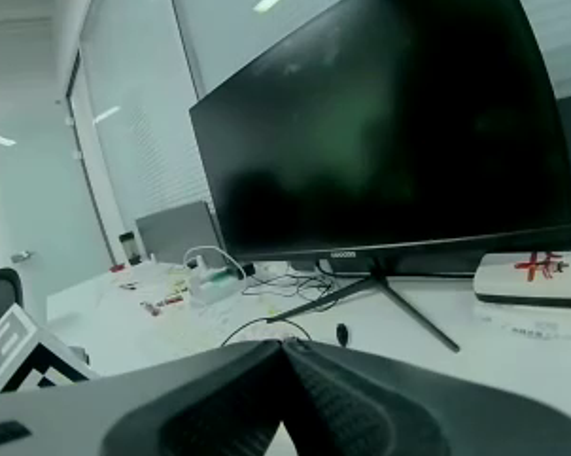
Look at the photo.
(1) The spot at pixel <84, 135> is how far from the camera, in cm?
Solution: It's about 203.8 centimetres away.
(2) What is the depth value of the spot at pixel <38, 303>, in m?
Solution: The camera is 2.107 metres from the spot at pixel <38, 303>.
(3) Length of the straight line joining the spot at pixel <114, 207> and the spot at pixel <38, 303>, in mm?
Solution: They're about 1391 millimetres apart.
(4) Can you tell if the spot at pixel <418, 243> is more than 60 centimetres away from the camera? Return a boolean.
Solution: false
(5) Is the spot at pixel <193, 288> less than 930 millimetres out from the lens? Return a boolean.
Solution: true
